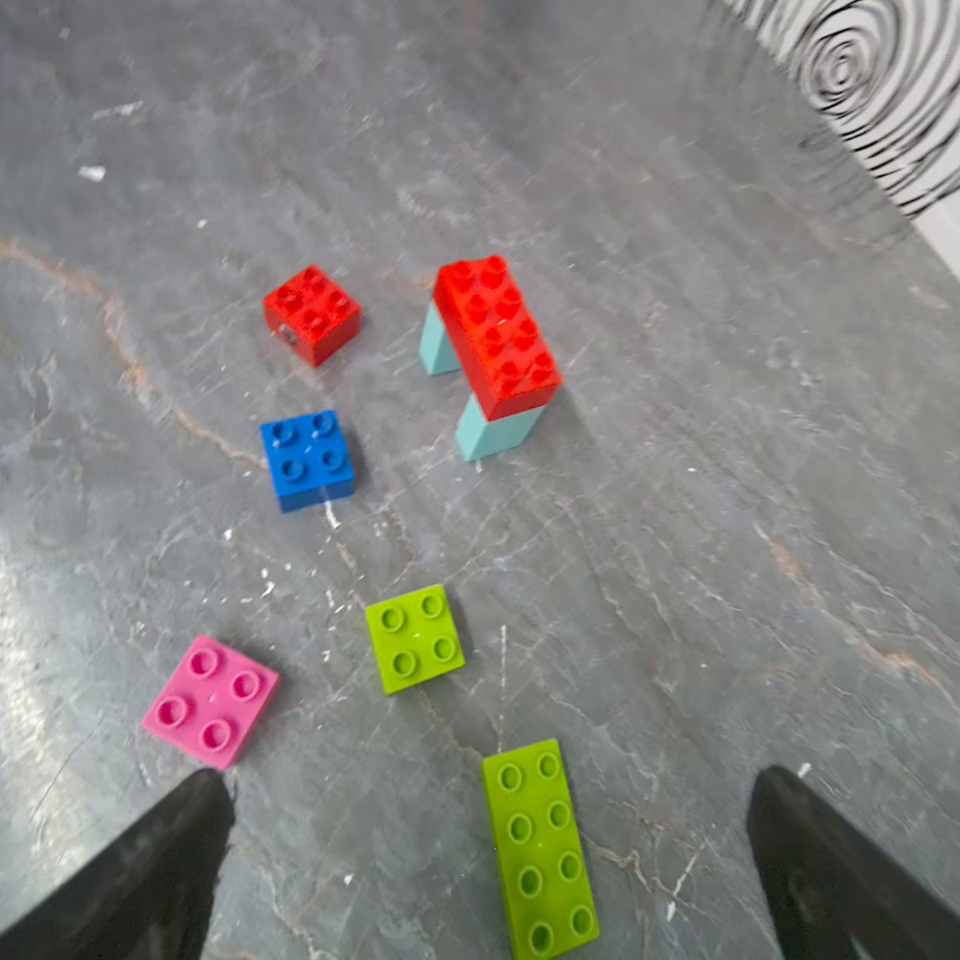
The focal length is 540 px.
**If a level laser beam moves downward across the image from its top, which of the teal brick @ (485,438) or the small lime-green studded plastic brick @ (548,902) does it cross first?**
The teal brick.

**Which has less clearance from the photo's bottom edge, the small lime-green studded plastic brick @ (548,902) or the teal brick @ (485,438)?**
The small lime-green studded plastic brick.

